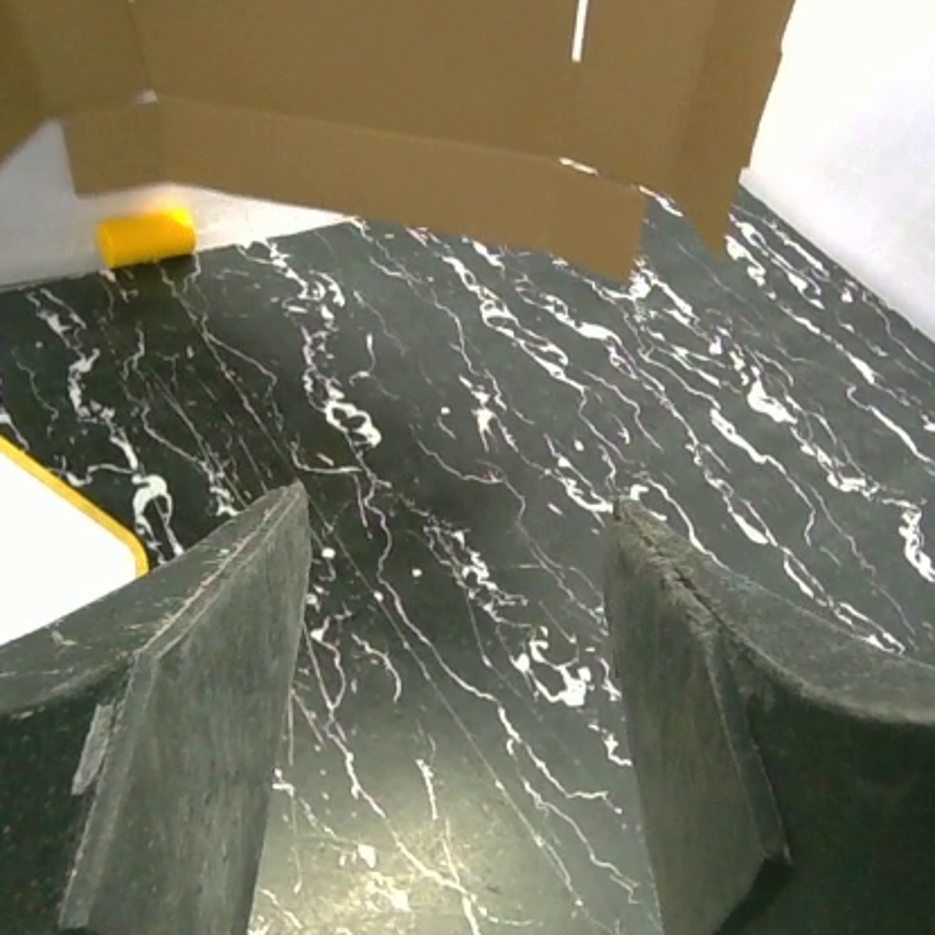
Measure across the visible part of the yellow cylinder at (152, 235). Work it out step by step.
Actual span ≈ 6.2 cm
Opposite edges: (98, 246), (193, 227)
Apparent span = sqrt((193 - 98)^2 + (246 - 227)^2) = 97 px
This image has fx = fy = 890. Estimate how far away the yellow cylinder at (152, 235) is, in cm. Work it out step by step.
Depth = focal length * actual span / apparent span = 890 * 6.2 / 97 = 56.9 cm
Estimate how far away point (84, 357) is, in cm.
52.4
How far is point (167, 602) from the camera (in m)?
0.095
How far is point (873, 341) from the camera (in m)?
0.758
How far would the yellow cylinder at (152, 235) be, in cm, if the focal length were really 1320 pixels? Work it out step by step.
Depth = focal length * actual span / apparent span = 1320 * 6.2 / 97 = 84.4 cm
